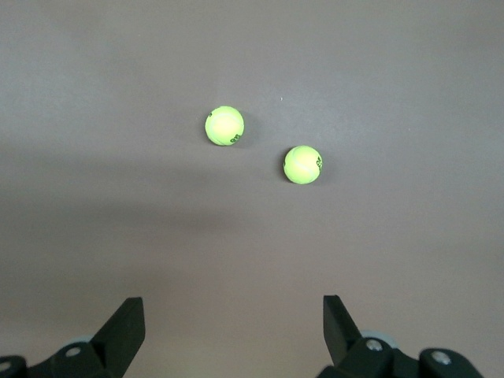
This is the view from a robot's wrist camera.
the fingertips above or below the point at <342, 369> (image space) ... above
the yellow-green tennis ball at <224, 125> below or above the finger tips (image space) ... above
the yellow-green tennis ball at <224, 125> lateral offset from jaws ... 3cm left
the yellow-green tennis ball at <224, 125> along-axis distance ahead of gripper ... 36cm
